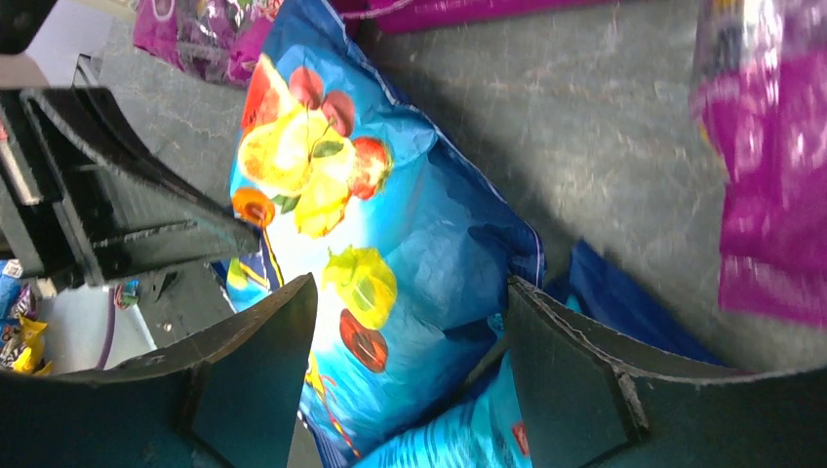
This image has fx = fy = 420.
Give me the side offset to the smaller blue bag at pixel (598, 290), measured from the fingertips. Tell me briefly. 0.065 m right, more or less.
Figure out whether the large blue fruit bag at pixel (472, 438) lies left or right of the hand. Tell me briefly. Right, I think.
